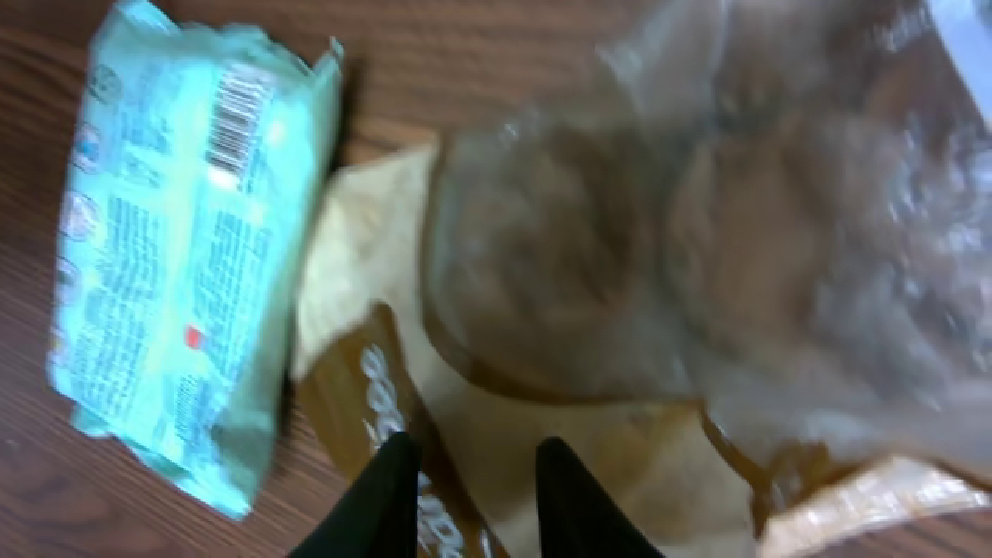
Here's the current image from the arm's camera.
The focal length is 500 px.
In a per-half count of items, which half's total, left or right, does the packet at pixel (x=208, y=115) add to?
Left
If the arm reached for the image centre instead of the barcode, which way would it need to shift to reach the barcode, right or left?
Left
